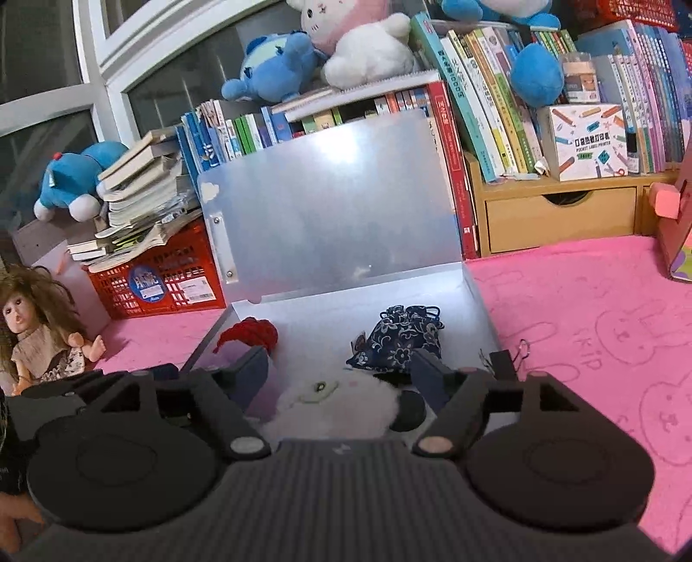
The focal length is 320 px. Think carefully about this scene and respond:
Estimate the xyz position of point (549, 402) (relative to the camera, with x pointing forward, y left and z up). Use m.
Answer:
(0.072, -0.058, -0.036)

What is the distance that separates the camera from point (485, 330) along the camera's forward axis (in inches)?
9.67

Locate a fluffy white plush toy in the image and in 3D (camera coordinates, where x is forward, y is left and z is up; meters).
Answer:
(332, 406), at (0.204, 0.007, -0.088)

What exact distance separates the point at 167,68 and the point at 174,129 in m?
0.39

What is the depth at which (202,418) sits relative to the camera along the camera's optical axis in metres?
0.07

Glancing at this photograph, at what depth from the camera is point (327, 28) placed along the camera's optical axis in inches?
15.00

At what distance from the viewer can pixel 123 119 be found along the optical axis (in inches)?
24.37

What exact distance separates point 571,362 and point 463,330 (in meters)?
0.11

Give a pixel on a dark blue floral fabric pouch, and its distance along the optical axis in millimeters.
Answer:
[398,342], 254 millimeters

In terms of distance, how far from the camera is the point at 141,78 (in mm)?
567

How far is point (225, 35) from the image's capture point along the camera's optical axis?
53.0cm

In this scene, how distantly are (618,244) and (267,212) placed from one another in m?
0.47

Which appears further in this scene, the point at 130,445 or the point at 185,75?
the point at 185,75

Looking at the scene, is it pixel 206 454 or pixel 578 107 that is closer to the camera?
pixel 206 454

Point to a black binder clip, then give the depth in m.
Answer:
(505, 362), 0.199 m

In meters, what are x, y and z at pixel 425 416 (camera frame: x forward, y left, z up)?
(0.216, -0.061, -0.104)

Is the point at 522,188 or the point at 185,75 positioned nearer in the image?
the point at 522,188

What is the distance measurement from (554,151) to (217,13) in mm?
664

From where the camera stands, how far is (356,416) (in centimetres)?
19.6

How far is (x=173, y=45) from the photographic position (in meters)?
0.51
